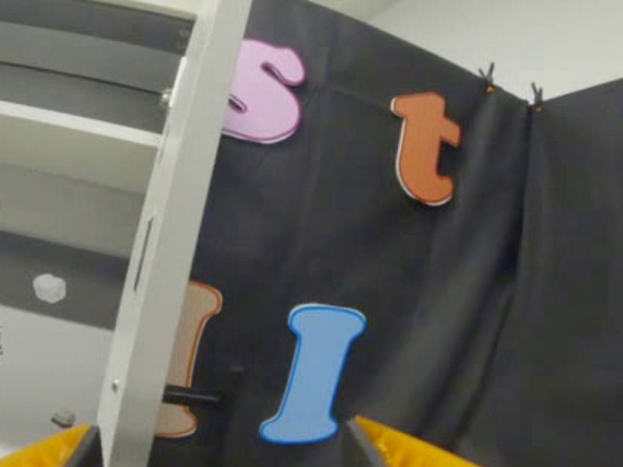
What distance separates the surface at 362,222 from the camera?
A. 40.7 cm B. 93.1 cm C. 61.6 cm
B. 93.1 cm
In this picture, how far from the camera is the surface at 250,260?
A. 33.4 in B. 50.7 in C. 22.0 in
A. 33.4 in
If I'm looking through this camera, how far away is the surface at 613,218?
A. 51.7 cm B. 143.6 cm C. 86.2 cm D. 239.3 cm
C. 86.2 cm
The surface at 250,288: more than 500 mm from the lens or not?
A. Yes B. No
A. Yes
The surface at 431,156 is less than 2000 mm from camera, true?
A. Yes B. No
A. Yes
